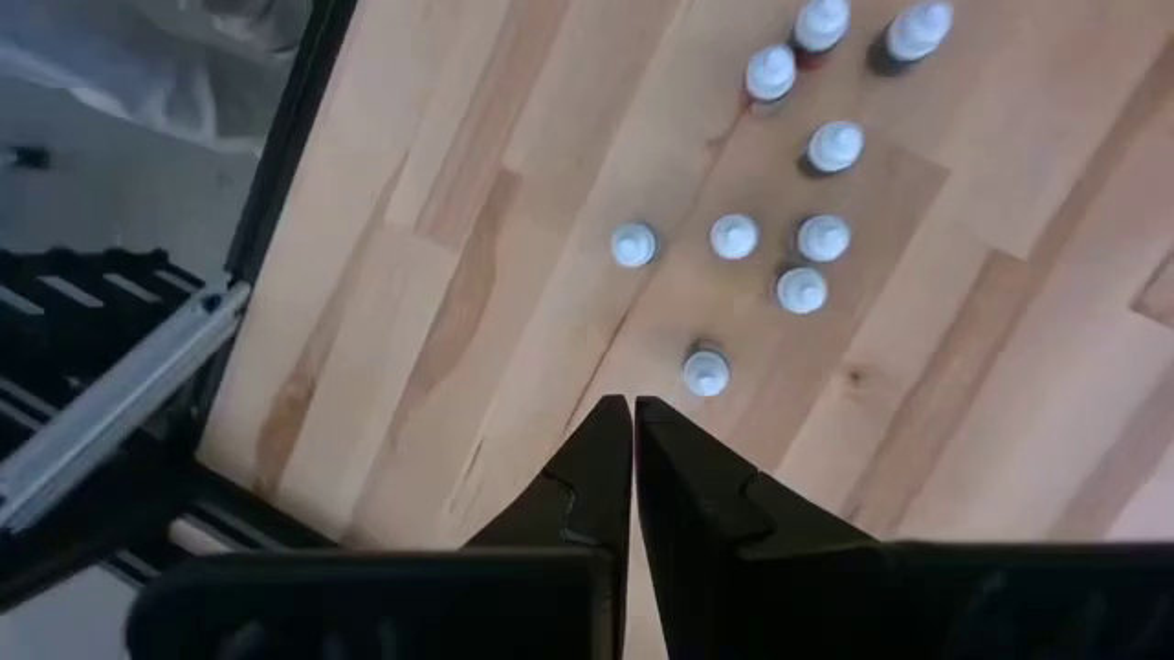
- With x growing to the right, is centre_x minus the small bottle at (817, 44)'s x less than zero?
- yes
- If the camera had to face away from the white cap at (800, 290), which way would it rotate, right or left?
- left
